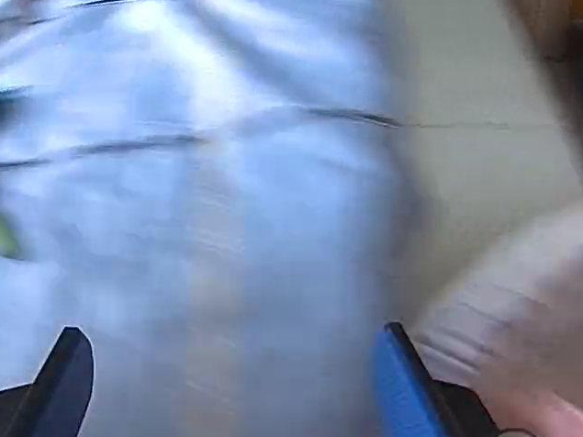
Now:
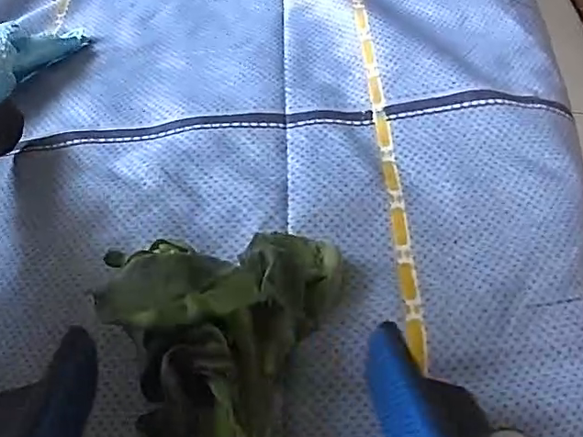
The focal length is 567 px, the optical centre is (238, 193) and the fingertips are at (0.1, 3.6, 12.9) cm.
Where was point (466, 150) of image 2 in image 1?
[284, 158]
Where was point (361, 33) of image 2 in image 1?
[220, 71]
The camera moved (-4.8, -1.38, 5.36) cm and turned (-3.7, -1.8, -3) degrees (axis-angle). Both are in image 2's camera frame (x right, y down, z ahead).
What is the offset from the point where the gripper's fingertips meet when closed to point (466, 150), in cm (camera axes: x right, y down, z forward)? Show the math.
In image 1: (284, 158)
Lens distortion: too large to triangulate
Depth ~ 17.7 cm
Right of the camera ~ 7.6 cm
Down from the camera ~ -1.4 cm
From the fingertips = (right, down, depth) - fingertips = (7.6, -1.4, 17.7) - (0.1, 3.6, 12.9) = (7.5, -5.0, 4.8) cm
Between the fingers? no
